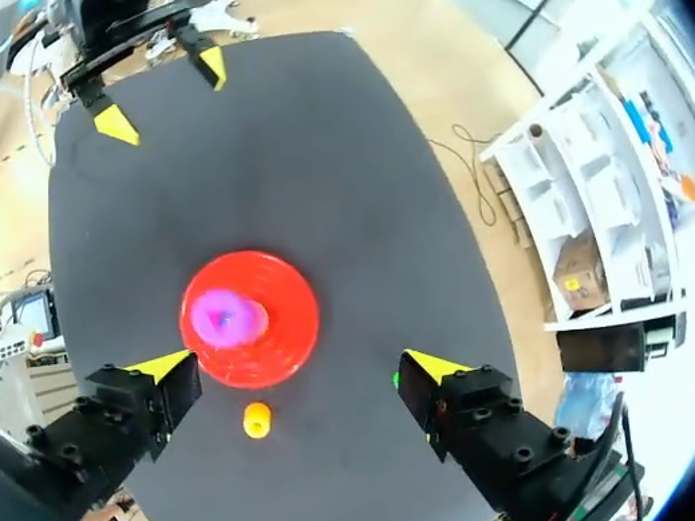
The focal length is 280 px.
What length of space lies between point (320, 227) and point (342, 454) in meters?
0.324

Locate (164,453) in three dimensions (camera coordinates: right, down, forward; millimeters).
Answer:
(-239, 271, 259)

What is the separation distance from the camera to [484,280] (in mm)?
444

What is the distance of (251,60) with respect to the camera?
0.417 metres

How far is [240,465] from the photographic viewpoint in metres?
0.287

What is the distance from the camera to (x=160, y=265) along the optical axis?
31.5 centimetres

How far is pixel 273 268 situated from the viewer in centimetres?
33.4

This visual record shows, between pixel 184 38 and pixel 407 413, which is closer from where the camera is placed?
pixel 184 38

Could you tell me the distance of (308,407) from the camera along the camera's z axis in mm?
332

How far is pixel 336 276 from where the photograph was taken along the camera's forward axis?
37.7 cm

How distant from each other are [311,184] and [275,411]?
12.49 inches

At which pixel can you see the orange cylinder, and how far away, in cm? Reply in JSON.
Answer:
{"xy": [256, 418], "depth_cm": 26.5}

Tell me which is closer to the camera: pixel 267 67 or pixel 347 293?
pixel 347 293

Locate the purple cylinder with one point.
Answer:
(226, 318)

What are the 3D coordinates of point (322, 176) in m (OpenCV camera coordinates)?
(-0.036, -0.124, 0.402)

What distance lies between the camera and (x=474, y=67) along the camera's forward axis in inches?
71.16

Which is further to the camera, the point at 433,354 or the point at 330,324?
the point at 433,354

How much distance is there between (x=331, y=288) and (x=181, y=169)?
0.279 m

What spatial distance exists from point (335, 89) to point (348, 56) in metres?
0.118
